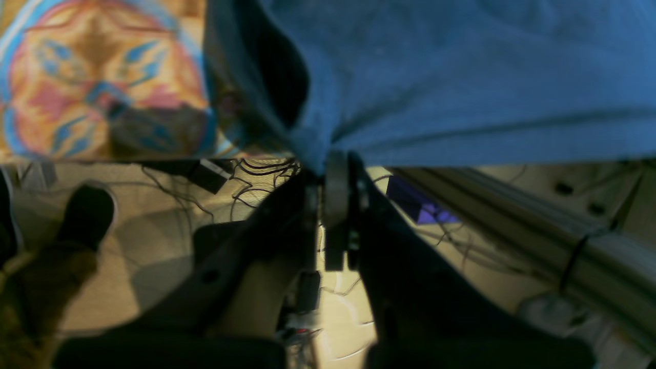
Query: Please report the distance between the lens and pixel (15, 281).
Result: 549 mm.
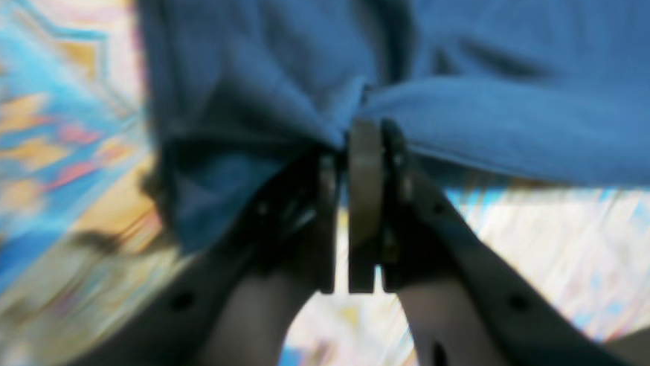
Query: Please report the distance between the lens and pixel (17, 5).
Result: 173 mm.
